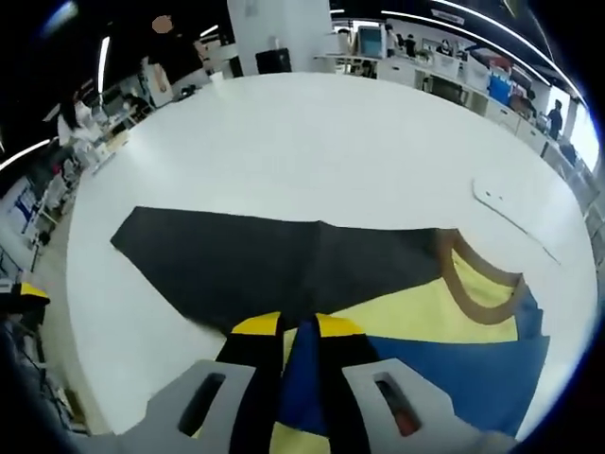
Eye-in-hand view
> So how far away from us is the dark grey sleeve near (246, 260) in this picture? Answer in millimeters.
190 millimeters
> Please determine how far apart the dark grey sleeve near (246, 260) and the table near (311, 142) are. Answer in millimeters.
221 millimeters
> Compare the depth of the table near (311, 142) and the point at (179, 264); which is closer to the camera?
The point at (179, 264)
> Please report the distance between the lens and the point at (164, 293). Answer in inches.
6.9 inches
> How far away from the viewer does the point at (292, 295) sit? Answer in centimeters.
16.3 centimeters
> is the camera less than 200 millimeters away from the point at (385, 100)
No
